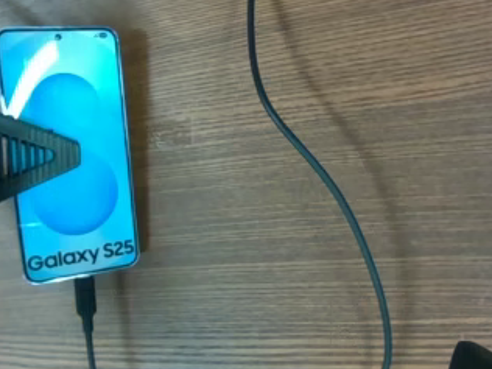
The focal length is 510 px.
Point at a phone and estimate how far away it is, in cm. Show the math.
Pixel: (61, 86)
Endpoints: (55, 29), (82, 275)
Size in pixels = sqrt((82 - 55)**2 + (275 - 29)**2) = 247 px
Actual size ~ 14.4 cm
Depth = focal length * actual size / size in pixels = 510 * 14.4 / 247 = 29.7 cm
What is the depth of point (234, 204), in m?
0.305
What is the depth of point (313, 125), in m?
0.288
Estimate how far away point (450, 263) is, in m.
0.270
